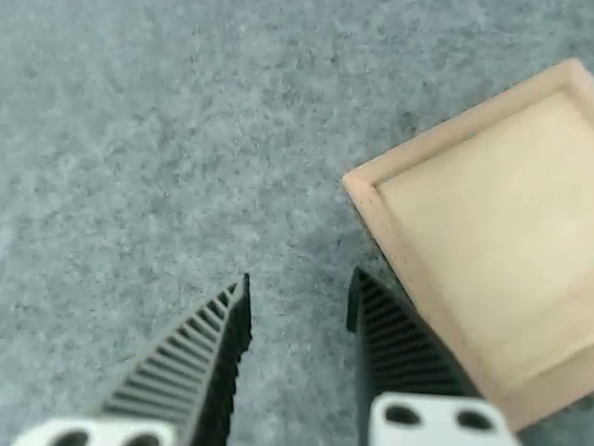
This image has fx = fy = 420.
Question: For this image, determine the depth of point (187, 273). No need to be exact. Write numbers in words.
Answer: Nineteen centimetres.

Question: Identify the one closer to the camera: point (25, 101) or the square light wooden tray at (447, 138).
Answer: The square light wooden tray at (447, 138).

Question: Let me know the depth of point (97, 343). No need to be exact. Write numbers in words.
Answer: Nineteen centimetres.

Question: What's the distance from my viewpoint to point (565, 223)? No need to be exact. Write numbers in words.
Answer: Eighteen centimetres.

